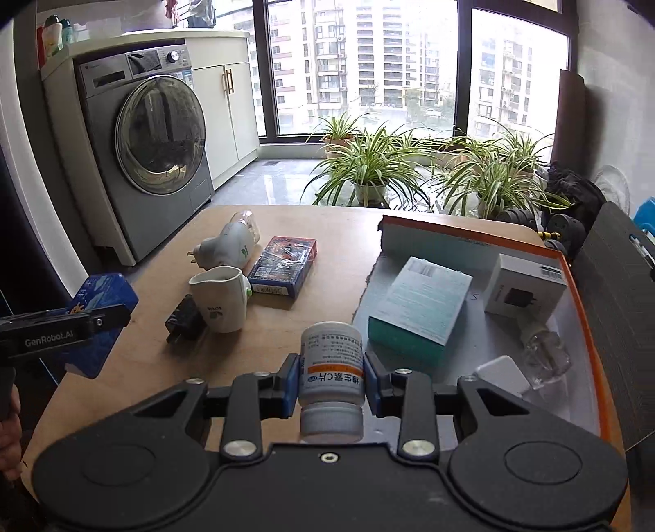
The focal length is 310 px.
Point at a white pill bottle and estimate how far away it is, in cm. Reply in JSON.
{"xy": [332, 373], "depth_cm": 12.2}
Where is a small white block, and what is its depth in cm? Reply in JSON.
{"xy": [502, 375], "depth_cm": 20.2}
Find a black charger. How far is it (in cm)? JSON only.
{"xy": [182, 321], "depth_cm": 27.8}
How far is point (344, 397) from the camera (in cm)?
11.7
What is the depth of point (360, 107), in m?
1.633
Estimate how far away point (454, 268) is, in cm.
34.5
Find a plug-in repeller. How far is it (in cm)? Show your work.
Position in the image: (227, 242)
Edges: (219, 232), (246, 265)
Size in the image = sqrt((246 - 219)^2 + (265 - 232)^2) = 43 px
True size ≈ 5.0 cm
Depth = focal length * true size / size in the image = 310 * 5.0 / 43 = 36.0 cm
